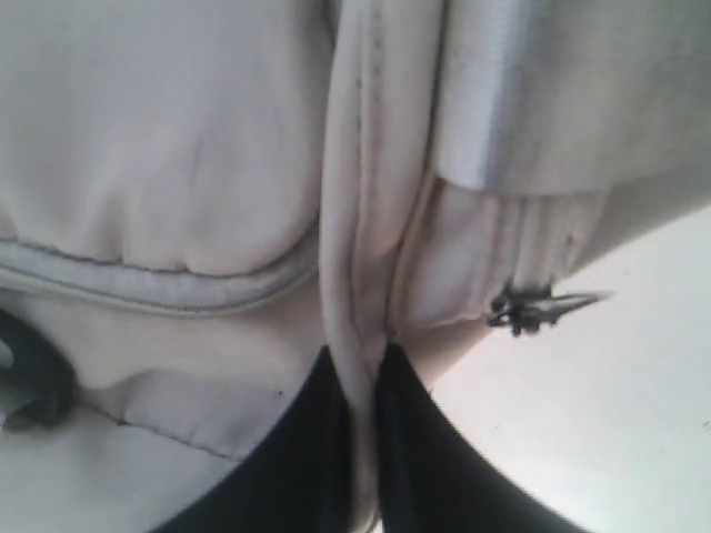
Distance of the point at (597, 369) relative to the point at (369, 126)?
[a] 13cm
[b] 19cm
[b] 19cm
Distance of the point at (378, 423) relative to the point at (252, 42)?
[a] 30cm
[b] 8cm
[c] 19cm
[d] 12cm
[b] 8cm
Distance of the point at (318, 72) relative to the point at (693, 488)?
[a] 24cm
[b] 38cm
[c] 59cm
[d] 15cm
[a] 24cm
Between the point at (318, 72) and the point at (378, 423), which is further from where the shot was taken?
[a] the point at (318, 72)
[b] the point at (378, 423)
[a] the point at (318, 72)
